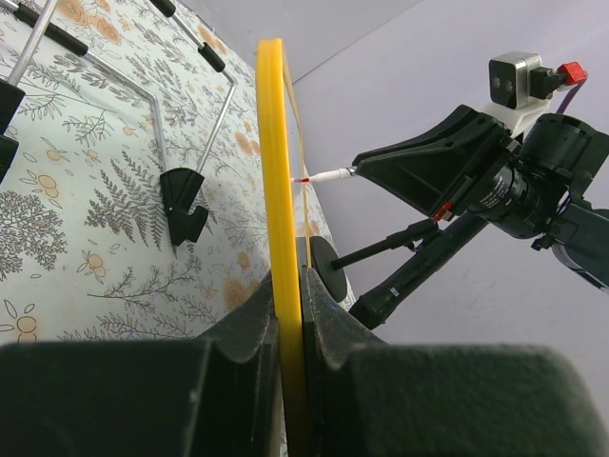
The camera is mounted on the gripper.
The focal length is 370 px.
I want to know how far point column 534, row 147 is from point column 337, row 80. [metres] Round it. -> about 0.55 m
Q: distance between point column 458, row 66 and point column 552, row 56? [metres] Round it. -> about 0.15 m
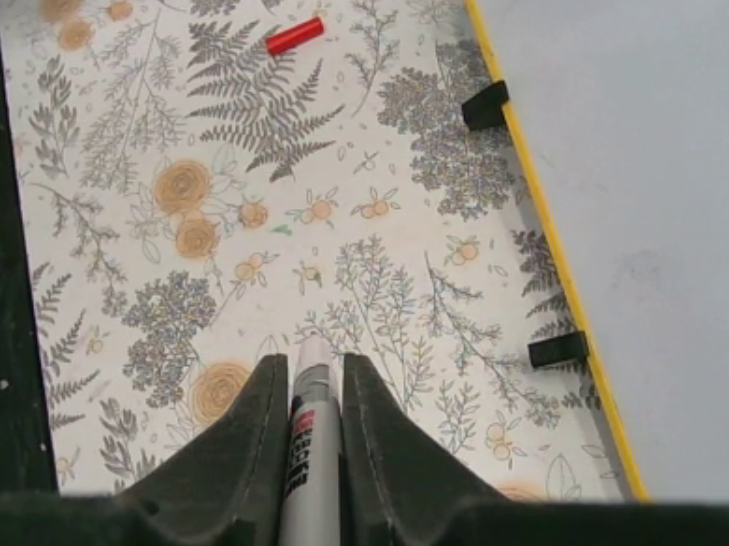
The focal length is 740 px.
I want to know how far point column 666, row 449 is from point column 400, row 25. [metres] Round it. -> about 0.32 m
Q: distance between point column 696, row 307 and point column 647, row 545? [metres] Round it. -> about 0.34 m
